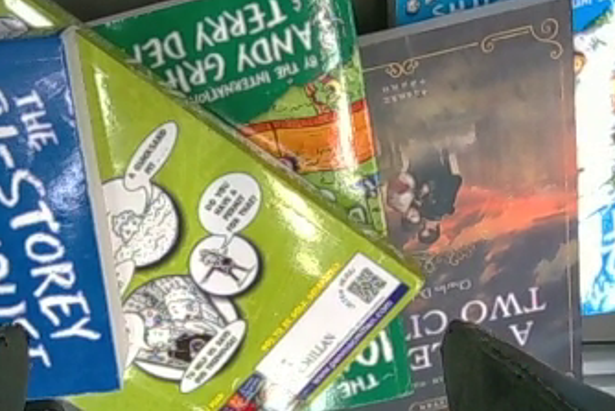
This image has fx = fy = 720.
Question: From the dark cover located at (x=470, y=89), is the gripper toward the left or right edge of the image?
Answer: left

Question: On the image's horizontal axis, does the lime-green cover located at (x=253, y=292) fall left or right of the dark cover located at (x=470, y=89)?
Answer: left

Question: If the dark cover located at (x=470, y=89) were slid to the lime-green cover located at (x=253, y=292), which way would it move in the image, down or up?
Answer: down

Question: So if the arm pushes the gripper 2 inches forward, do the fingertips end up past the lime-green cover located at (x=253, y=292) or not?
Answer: no

